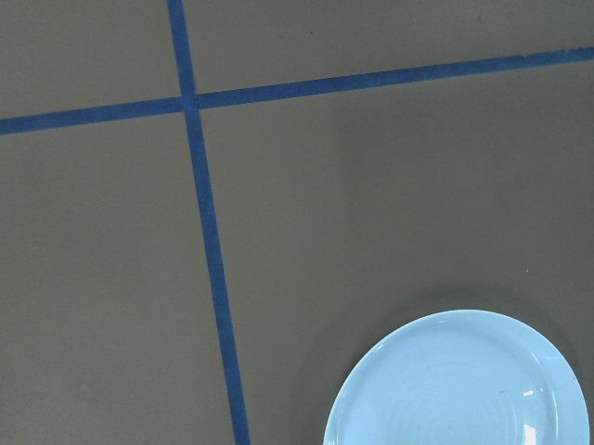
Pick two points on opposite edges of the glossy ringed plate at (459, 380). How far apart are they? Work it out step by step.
Actual size ≈ 16.3 cm
Opposite edges: (347, 377), (575, 377)
Apparent size = 575 - 347 = 228 px
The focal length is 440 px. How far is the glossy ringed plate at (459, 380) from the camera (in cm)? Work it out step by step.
Distance = focal length × actual size / apparent size = 440 × 16.3 / 228 = 31.5 cm
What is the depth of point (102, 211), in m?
0.280
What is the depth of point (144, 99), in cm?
28.2
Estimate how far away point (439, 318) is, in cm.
30.1
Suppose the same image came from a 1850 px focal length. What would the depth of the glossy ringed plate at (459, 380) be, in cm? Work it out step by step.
Distance = focal length × actual size / apparent size = 1850 × 16.3 / 228 = 132.3 cm
